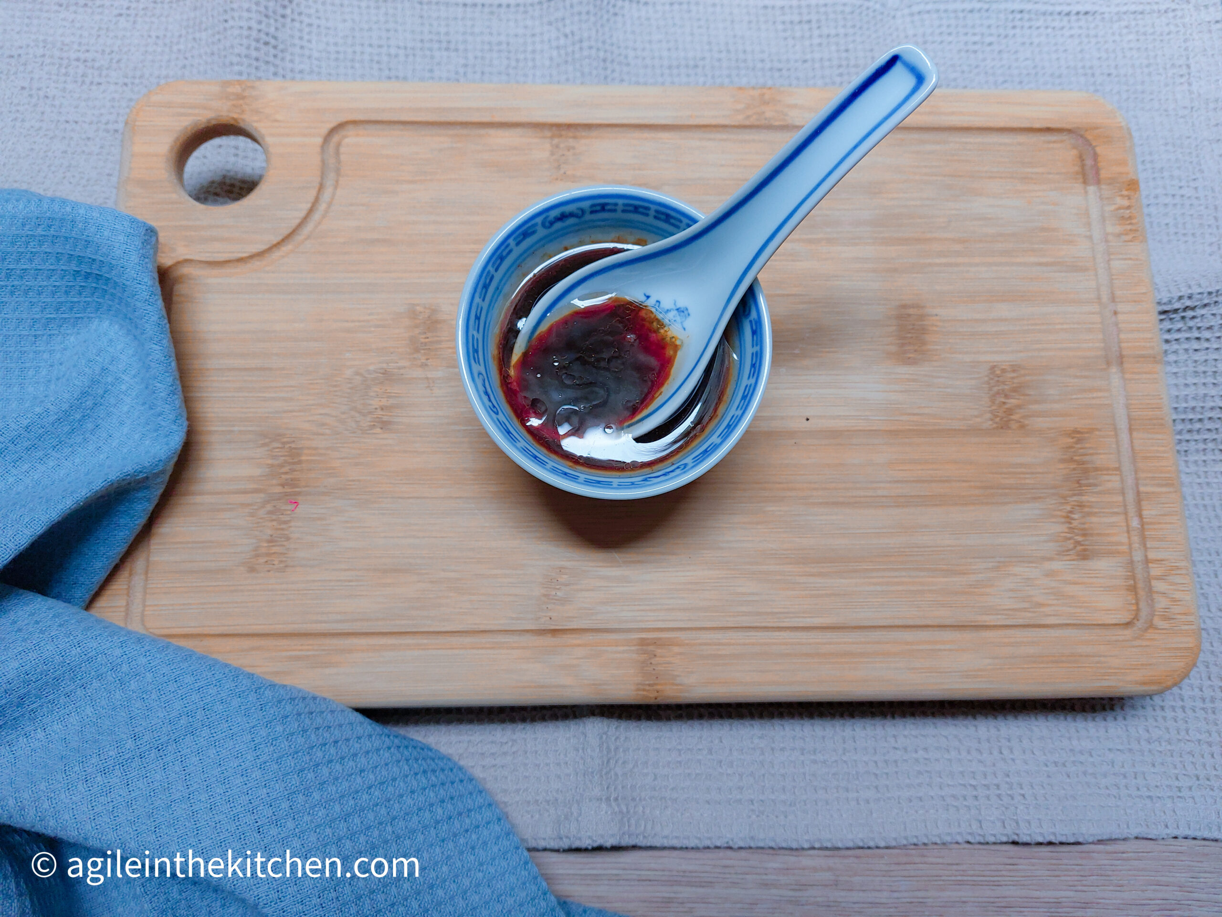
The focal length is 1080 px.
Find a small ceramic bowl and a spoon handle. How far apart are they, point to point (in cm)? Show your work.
Small ceramic bowl: pixel (565, 235), depth ≈ 29.8 cm
Spoon handle: pixel (808, 170), depth ≈ 27.9 cm
Offset across the image ≈ 6.5 cm
Depth offset = 29.8 − 27.9 = 1.9 cm
Straight-line distance = √(offset across the image² + depth offset²) = √(6.5² + 1.9²) = 6.8 cm
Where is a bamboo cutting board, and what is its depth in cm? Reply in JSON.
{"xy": [751, 570], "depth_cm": 30.5}
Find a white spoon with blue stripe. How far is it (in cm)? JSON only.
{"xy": [740, 232], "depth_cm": 29.0}
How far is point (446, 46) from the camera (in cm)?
39.9
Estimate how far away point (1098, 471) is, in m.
0.315
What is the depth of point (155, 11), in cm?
40.2
